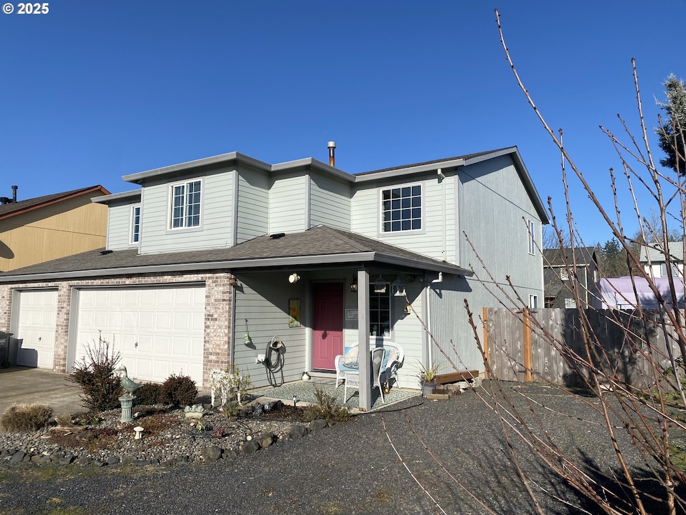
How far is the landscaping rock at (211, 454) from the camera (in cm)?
577.1
